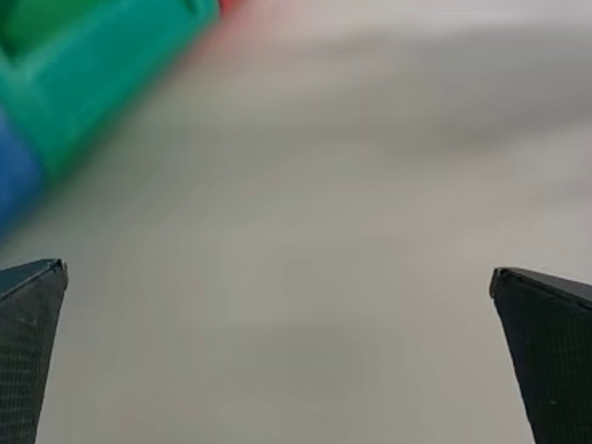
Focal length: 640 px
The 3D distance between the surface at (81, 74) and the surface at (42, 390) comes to thirteen centimetres.
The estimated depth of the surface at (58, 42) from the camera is nineteen centimetres.
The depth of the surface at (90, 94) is nineteen centimetres.
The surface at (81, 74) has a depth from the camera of nineteen centimetres.
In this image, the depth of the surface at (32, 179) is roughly seventeen centimetres.
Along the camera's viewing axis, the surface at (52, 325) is nine centimetres out.
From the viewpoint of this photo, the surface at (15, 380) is seven centimetres away.
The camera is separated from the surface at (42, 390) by nine centimetres.
